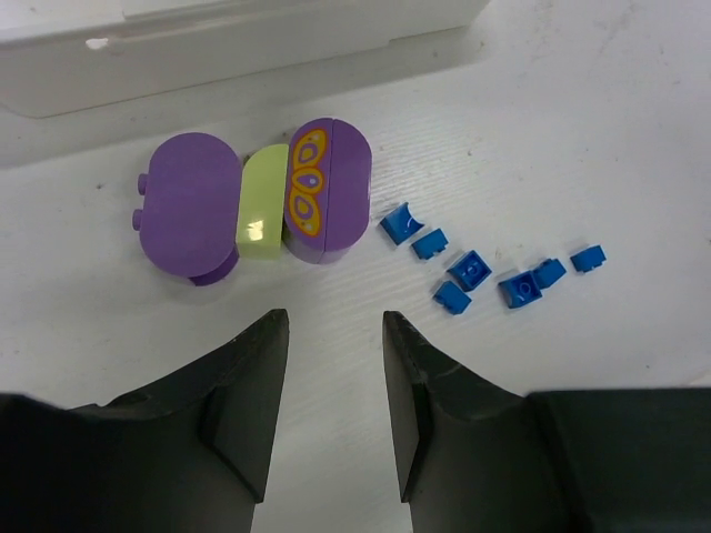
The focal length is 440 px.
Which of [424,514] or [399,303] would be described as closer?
[424,514]

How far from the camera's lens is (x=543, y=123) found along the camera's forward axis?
0.860 feet

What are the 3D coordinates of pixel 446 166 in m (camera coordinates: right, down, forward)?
(0.049, -0.060, 0.244)

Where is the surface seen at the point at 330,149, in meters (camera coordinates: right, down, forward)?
(-0.012, -0.056, 0.197)

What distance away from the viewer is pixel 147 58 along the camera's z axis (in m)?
0.185

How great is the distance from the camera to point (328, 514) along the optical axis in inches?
7.90

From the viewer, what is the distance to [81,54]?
17.0 centimetres

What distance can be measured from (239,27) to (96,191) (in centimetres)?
10.1

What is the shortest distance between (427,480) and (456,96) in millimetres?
233

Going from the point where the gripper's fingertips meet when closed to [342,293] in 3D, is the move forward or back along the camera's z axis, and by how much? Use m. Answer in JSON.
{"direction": "forward", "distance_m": 0.070}

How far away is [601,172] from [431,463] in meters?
0.259

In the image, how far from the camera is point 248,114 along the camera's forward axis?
0.225m

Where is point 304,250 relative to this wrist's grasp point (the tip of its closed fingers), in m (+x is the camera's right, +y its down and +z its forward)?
(-0.018, -0.026, 0.046)

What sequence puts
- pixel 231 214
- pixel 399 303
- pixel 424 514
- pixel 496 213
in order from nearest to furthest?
pixel 424 514
pixel 231 214
pixel 399 303
pixel 496 213

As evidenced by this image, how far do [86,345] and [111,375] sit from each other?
18 mm

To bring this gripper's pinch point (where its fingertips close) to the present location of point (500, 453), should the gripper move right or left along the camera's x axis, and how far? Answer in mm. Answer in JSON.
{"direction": "right", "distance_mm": 21}

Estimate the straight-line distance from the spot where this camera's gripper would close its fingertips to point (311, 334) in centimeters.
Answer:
6.7

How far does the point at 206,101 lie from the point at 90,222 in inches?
3.23

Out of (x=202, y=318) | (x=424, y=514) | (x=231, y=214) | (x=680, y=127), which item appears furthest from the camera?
(x=680, y=127)

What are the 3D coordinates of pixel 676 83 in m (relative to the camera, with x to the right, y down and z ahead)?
(0.215, -0.128, 0.290)

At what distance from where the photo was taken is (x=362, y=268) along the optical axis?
22.4cm

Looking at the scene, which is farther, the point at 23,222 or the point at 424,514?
the point at 23,222

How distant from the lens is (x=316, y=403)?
0.208 m

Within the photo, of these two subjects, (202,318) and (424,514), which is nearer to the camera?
(424,514)

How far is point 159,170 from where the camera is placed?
180mm

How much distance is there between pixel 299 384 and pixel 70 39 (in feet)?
0.550

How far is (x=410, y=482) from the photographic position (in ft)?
0.288
